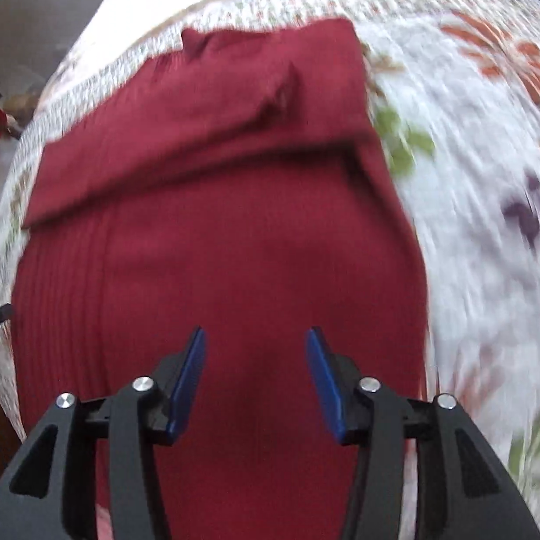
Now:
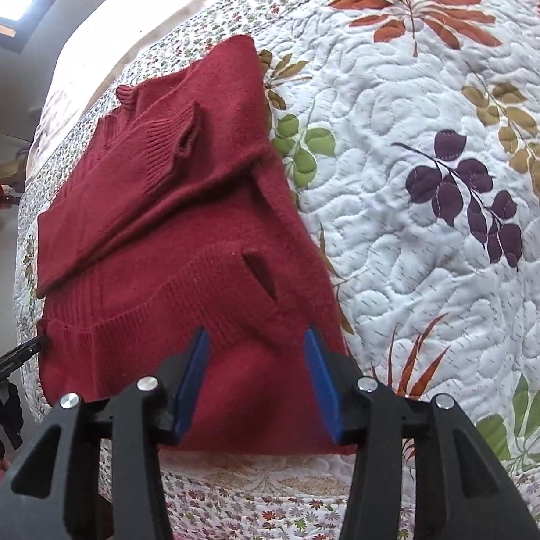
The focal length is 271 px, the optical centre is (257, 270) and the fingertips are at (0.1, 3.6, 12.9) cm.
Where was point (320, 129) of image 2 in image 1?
[421, 131]
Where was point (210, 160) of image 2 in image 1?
[303, 119]
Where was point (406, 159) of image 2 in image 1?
[502, 182]
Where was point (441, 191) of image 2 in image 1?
[526, 218]
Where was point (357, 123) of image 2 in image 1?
[459, 139]
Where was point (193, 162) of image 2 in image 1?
[279, 116]
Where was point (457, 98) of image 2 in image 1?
[537, 150]
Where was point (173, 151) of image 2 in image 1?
[261, 98]
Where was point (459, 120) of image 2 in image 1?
[539, 169]
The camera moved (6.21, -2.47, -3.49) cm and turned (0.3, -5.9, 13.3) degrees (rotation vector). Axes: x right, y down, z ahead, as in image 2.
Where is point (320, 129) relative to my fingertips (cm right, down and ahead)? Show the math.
Same point in image 1: (421, 131)
Lens distortion: too large to triangulate
Depth ≈ 17.7 cm
Right of the camera ≈ 4.7 cm
Down from the camera ≈ -10.4 cm
Offset = (right, down, depth) - fingertips = (4.7, -10.4, 17.7) - (0.1, 3.6, 12.9) = (4.6, -14.0, 4.8) cm
Between the fingers? no
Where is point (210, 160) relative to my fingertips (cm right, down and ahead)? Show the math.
Same point in image 1: (303, 119)
Lens distortion: significant, but it mostly cancels in the depth
With the camera's turn undone = (303, 119) rotated by (-0.3, 5.9, -13.3) degrees = (295, 109)
Disparity in x = 295 - 210 = 85 px
Pixels from centre = 295 - 257 = 38 px
Depth = (focal length × move right - pixels from centre × move ahead) / disparity = (271 × 6.21 - 38 × (-3.49)) / 85 = (1682.91 - (-132.62)) / 85 = 1815.53 / 85 = 21.4 cm
Right of the camera ≈ -3.9 cm
Down from the camera ≈ -9.2 cm
Offset = (right, down, depth) - fingertips = (-3.9, -9.2, 21.4) - (0.1, 3.6, 12.9) = (-4.0, -12.8, 8.5) cm
Between the fingers? no
